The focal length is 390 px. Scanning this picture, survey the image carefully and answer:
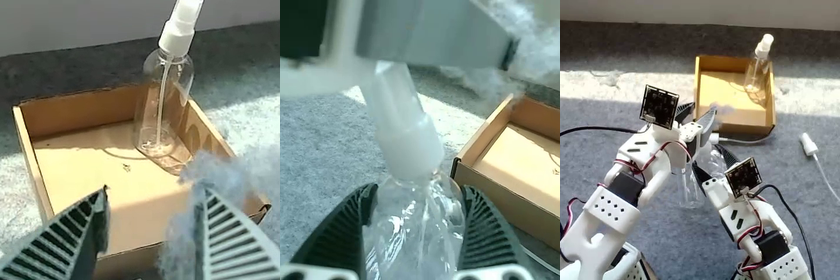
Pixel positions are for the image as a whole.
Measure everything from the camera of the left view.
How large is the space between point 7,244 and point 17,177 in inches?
2.43

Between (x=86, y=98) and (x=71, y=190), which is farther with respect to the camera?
(x=86, y=98)

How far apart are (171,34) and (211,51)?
9.09 inches

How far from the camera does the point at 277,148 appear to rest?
1.284 feet

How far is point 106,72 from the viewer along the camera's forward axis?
0.44 m

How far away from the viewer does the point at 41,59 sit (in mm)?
438

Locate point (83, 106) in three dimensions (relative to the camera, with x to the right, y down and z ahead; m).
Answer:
(-0.051, -0.030, 0.352)

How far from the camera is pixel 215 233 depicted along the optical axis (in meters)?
0.11

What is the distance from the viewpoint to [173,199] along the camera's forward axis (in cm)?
32.6

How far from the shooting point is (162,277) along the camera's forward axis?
27.7 cm

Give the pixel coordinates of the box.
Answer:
[27,143]

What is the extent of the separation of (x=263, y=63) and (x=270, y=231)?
246 millimetres

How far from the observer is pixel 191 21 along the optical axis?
279 mm

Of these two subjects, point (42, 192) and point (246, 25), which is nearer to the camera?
point (42, 192)

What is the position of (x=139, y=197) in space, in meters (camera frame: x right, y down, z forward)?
(0.000, 0.047, 0.323)

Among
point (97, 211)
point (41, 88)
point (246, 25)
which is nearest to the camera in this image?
point (97, 211)

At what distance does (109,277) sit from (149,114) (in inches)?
5.38

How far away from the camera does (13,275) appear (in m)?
0.09
